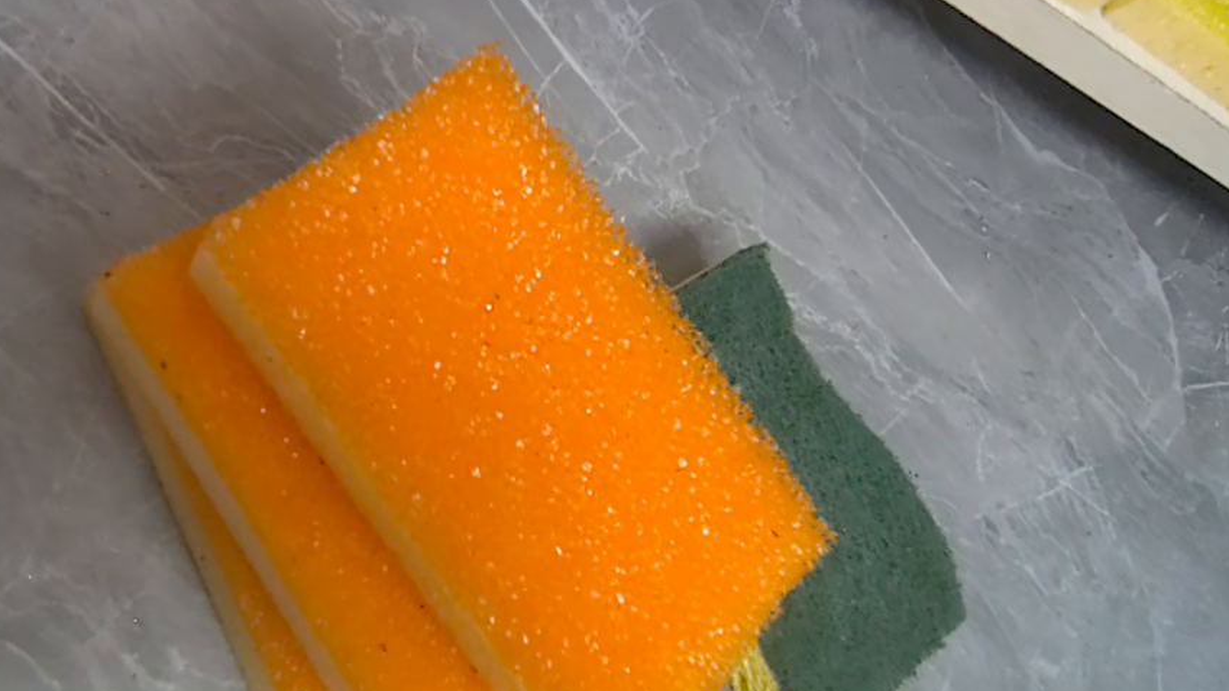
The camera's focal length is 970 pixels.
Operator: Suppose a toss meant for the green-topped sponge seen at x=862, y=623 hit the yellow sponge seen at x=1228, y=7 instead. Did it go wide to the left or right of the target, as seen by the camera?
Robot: Right
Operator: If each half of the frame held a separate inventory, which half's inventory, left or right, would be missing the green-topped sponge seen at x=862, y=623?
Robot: Left
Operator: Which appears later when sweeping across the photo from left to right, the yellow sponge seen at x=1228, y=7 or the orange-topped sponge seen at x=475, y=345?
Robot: The yellow sponge
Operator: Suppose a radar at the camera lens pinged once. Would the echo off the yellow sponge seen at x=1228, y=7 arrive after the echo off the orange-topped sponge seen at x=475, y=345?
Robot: Yes
